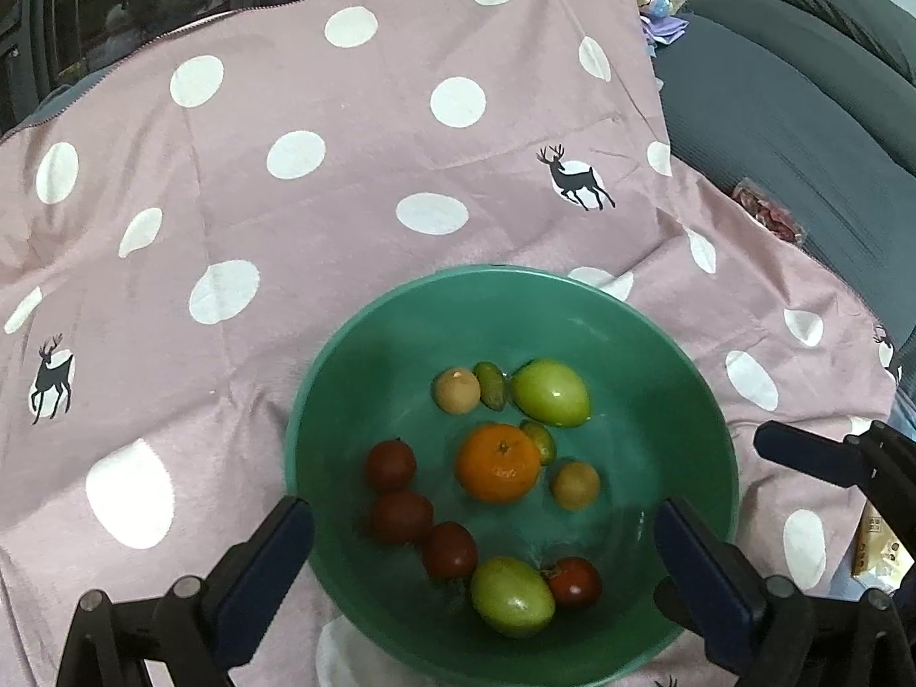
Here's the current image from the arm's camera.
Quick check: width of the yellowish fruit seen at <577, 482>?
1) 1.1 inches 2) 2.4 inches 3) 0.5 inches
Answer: 1) 1.1 inches
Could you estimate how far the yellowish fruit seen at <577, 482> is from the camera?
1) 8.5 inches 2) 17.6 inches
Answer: 1) 8.5 inches
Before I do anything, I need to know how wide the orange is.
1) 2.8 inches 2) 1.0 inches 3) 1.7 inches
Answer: 3) 1.7 inches
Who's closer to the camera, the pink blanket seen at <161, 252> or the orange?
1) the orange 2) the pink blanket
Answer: 1) the orange
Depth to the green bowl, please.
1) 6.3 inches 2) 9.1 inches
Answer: 2) 9.1 inches
